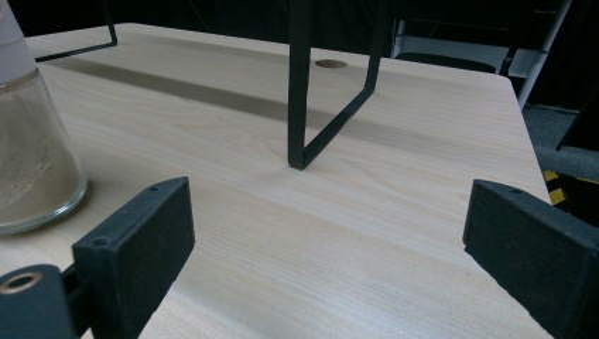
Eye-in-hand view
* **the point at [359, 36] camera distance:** 1.955 meters
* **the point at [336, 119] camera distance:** 0.231 meters
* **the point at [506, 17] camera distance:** 0.734 meters
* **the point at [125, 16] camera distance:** 1.352 meters
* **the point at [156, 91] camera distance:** 0.273 meters
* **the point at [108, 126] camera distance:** 0.215 meters
